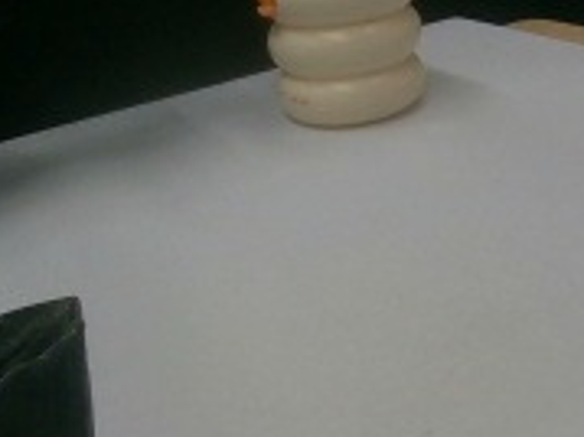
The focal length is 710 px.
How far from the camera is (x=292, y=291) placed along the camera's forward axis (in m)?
0.31

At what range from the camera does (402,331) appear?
0.889ft

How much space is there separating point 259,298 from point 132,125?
0.29m

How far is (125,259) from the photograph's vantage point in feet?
1.20

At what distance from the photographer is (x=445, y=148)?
42.2 centimetres

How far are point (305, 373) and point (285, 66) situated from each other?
267 mm

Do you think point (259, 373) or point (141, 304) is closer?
point (259, 373)

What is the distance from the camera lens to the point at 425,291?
292 mm

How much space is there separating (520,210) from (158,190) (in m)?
0.22

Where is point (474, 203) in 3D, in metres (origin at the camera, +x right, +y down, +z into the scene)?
(0.093, -0.007, 0.354)

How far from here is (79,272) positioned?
1.193ft

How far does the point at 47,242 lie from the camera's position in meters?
0.40

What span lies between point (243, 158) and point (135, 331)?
182 mm

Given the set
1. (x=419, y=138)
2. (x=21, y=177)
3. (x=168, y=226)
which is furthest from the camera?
(x=21, y=177)

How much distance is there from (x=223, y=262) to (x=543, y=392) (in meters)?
0.17

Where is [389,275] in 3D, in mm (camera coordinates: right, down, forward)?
(43, 25, 309)

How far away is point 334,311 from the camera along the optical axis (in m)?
0.29

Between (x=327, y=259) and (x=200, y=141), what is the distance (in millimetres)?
205

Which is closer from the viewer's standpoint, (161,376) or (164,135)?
(161,376)

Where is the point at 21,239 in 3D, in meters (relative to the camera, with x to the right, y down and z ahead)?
(-0.149, 0.013, 0.411)

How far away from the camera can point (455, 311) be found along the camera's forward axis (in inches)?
10.88

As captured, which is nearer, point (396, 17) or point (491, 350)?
point (491, 350)

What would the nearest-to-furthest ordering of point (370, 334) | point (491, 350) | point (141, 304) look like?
point (491, 350) → point (370, 334) → point (141, 304)
